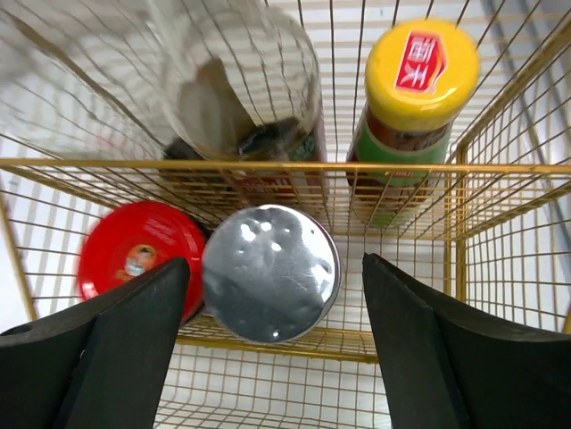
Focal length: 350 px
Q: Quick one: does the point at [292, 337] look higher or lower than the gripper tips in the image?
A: lower
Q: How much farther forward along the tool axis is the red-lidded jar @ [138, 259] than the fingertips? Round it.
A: around 1 centimetre
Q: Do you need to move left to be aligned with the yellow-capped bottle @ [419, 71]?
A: no
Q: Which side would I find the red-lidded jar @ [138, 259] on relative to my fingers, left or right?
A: left
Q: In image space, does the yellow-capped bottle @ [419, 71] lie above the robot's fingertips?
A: yes
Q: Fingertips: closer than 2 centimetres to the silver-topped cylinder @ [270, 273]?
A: yes
